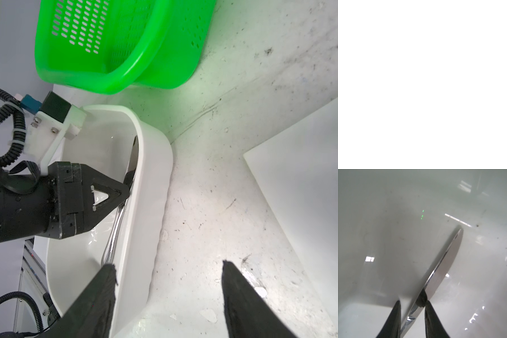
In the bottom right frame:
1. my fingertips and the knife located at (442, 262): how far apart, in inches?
2
